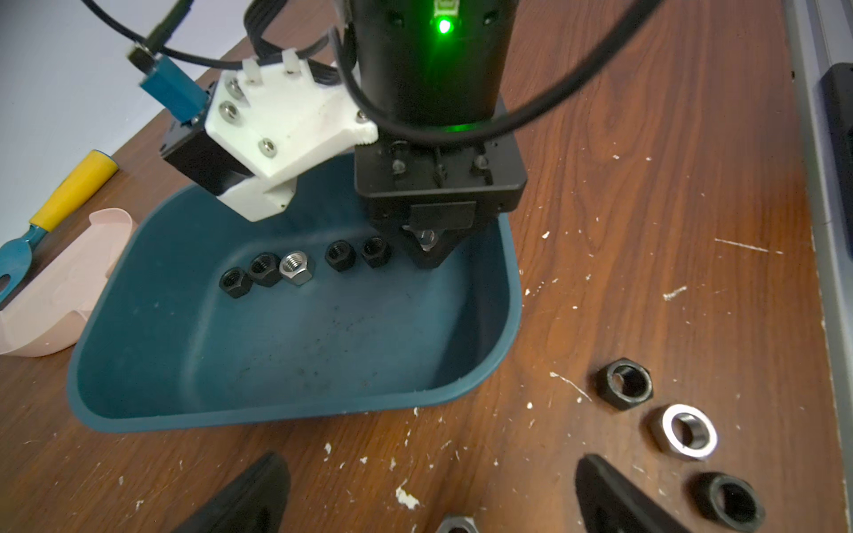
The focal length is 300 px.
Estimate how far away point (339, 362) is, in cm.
20.8
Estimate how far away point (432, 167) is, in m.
0.12
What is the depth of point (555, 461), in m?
0.16
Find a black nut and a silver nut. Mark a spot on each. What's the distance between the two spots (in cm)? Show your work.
Black nut: at (623, 382), depth ~ 17.6 cm
Silver nut: at (697, 447), depth ~ 15.1 cm
Gap in the image plane ~ 3.2 cm
Depth gap = 17.6 - 15.1 = 2.5 cm
Total distance = sqrt(gap in the image plane**2 + depth gap**2) = sqrt(3.2**2 + 2.5**2) = 4.1 cm
